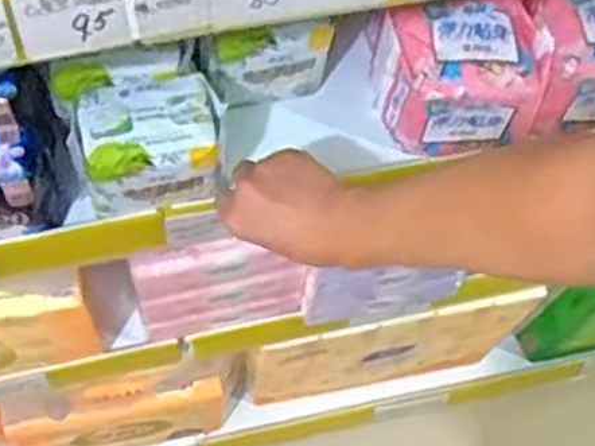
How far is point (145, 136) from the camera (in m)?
0.59
